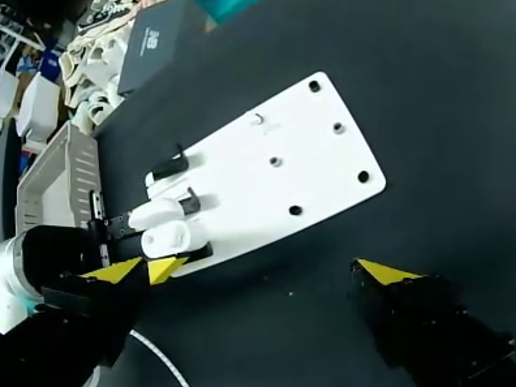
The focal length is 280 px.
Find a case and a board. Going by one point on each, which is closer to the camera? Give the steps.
Case: at (162, 227), depth ≈ 19.5 cm
Board: at (286, 159), depth ≈ 31.0 cm
Comparison: 19.5 < 31.0
Closer to the camera: case
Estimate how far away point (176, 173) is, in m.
0.364
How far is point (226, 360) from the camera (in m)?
0.291
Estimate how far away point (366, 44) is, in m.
0.303
